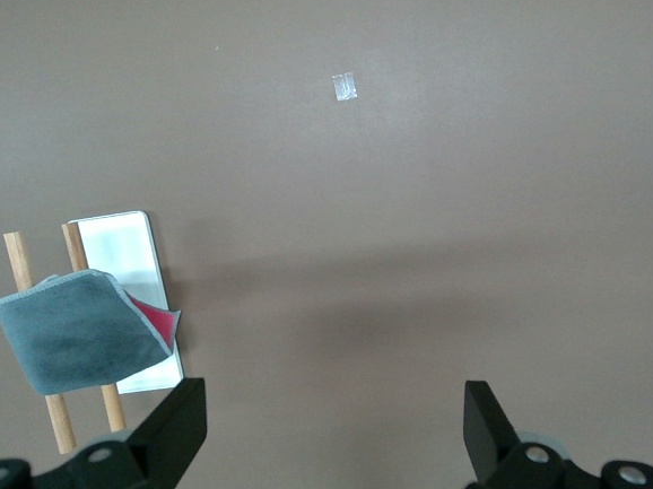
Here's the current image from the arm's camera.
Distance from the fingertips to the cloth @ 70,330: 16.4 inches.
